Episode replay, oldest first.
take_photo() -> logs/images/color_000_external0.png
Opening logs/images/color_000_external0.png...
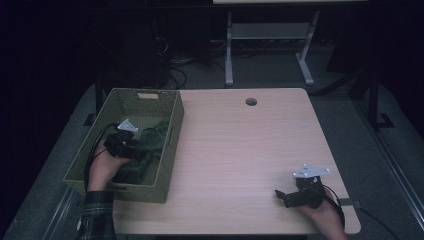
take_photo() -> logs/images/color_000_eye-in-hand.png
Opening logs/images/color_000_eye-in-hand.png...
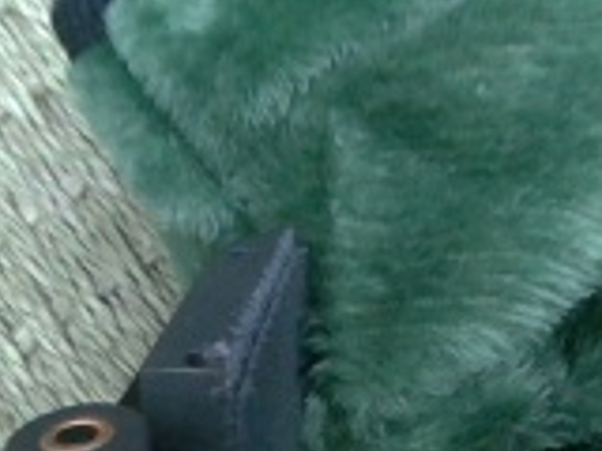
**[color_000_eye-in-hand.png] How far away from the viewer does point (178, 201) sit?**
Roughly 108 millimeters.

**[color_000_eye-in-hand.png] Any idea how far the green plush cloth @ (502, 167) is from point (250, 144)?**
Close to 32 millimeters.

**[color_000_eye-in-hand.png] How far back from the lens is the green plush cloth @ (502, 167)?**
I'd estimate 103 millimeters.

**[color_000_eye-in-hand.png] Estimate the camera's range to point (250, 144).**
It's 100 millimeters away.

